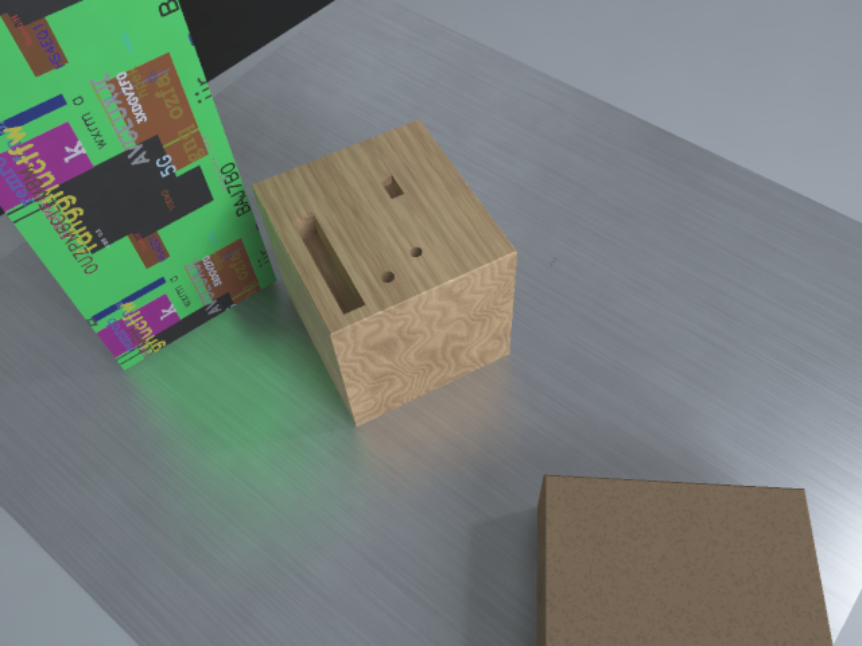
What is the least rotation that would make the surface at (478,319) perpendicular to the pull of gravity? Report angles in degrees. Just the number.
90
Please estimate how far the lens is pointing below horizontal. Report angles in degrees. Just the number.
57
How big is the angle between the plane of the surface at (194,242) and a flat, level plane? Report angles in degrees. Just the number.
90
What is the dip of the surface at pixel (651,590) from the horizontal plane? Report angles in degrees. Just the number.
0
